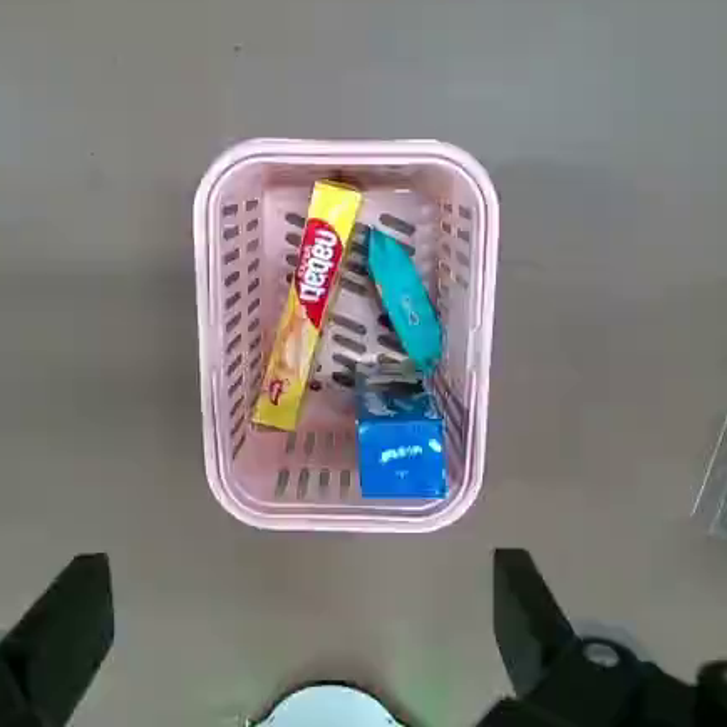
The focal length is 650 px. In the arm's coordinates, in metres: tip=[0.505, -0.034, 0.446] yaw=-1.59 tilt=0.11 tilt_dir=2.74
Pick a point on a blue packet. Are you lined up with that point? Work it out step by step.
Blue packet: at (402, 453)
Where the gripper would land: (356, 282)
Error right in the image ≈ 0.036 m
Error up in the image ≈ -0.088 m
Image right, in the arm's axes = (cos(yaw), sin(yaw)) = (cos(-1.59), sin(-1.59)) = (-0.019, -1.000)
Image up, in the arm's axes = (-sin(yaw), cos(yaw)) = (1.000, -0.019)
Move = error right · image right + error up · image up = 0.036 · (-0.019, -1.000) + (-0.088) · (1.000, -0.019) = (-0.089, -0.034) m
New position = tip + move = (0.505, -0.034) + (-0.089, -0.034) = (0.416, -0.068) m
Length of the move = √((-0.089)² + (-0.034)²) = 0.095 m
Lined up (within 0.02 m)? 0.095 ≥ 0.02, so no
